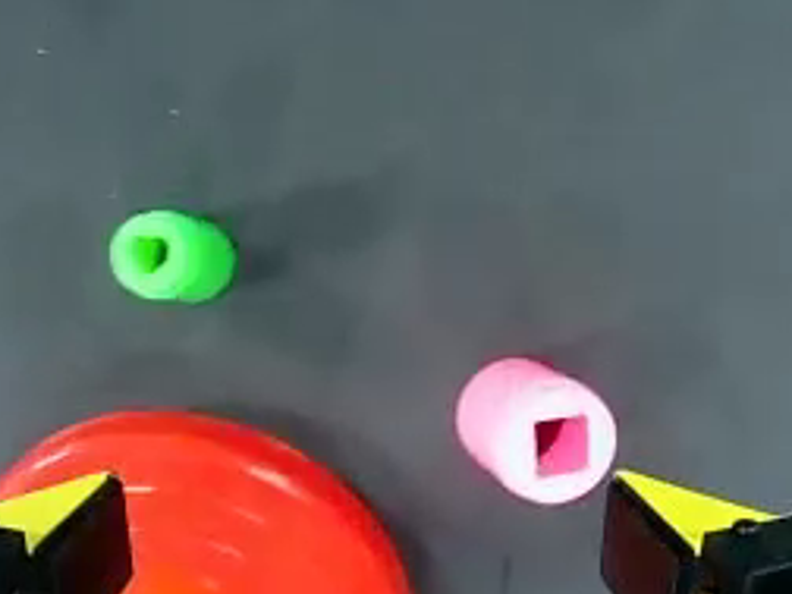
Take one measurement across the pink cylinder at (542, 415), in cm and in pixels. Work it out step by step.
Real span ≈ 3.6 cm
Endpoints: (506, 489), (564, 374)
Span in pixels = √((564 − 506)² + (489 − 374)²) = 129 px
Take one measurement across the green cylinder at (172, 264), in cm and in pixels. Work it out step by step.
Real span ≈ 2.4 cm
Endpoints: (172, 212), (172, 300)
Span in pixels = 300 − 212 = 88 px
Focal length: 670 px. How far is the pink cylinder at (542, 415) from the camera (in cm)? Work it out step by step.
Depth = focal length × real span / span in pixels = 670 × 3.6 / 129 = 18.7 cm
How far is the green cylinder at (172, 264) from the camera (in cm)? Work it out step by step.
Depth = focal length × real span / span in pixels = 670 × 2.4 / 88 = 18.3 cm
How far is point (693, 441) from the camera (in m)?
0.229
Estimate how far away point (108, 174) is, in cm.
22.1
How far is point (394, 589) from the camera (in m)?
0.201
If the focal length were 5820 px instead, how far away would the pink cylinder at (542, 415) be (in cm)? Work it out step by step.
Depth = focal length × real span / span in pixels = 5820 × 3.6 / 129 = 162.4 cm
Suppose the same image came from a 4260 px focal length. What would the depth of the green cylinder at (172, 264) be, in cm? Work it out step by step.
Depth = focal length × real span / span in pixels = 4260 × 2.4 / 88 = 116.2 cm
